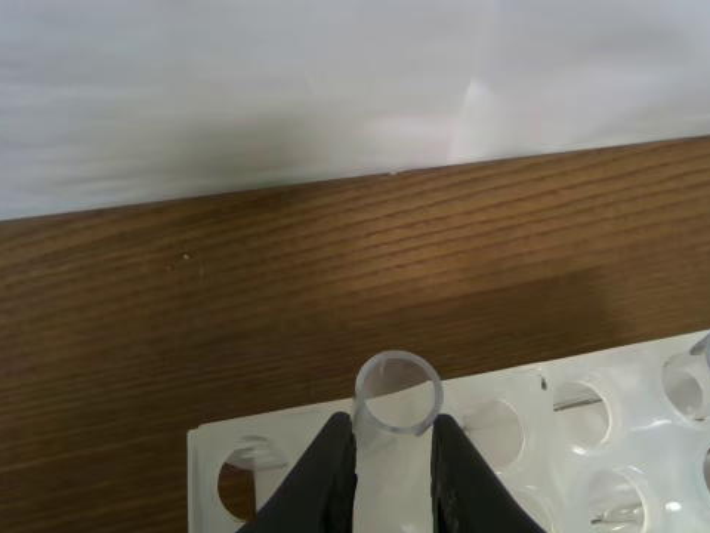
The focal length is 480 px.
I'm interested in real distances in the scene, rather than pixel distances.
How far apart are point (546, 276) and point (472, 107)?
0.10 metres

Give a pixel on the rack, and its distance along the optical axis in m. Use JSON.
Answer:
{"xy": [633, 443], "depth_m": 0.121}

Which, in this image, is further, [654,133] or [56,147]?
[654,133]

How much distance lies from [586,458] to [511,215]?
0.16 metres

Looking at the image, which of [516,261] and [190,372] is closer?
[190,372]

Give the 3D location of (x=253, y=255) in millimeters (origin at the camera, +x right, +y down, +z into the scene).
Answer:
(-51, -6, 250)

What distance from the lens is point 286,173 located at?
26.3 cm

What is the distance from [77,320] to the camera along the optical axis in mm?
234

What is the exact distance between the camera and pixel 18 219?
0.26m

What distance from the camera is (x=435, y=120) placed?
0.24 meters

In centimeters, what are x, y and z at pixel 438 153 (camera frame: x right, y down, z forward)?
(4.7, -6.3, 26.6)

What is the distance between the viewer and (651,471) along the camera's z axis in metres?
0.12

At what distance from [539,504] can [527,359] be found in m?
0.11

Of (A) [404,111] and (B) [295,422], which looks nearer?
(B) [295,422]

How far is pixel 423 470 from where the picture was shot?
0.12 m

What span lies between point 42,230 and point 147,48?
0.410ft

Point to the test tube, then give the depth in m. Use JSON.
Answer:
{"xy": [400, 399], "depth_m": 0.124}

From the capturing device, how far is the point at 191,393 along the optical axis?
218 millimetres

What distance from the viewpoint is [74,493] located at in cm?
20.0
